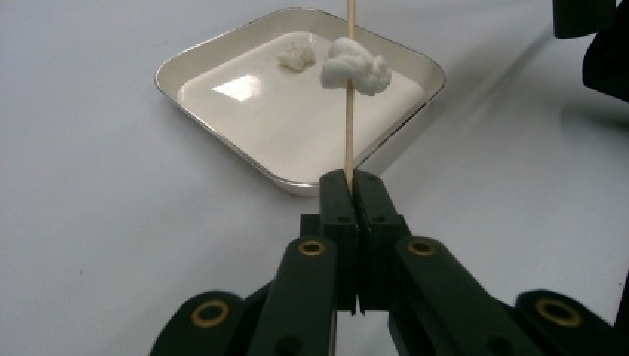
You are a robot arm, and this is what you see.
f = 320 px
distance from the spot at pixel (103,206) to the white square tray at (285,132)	105 mm
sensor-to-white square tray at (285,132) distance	198 mm
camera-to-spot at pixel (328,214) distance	82 mm
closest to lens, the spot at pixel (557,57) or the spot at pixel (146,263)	the spot at pixel (146,263)
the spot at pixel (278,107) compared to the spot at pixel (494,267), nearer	the spot at pixel (494,267)
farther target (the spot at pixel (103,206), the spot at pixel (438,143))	the spot at pixel (438,143)
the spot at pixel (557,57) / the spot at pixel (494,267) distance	224 mm
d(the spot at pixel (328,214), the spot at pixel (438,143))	142 mm
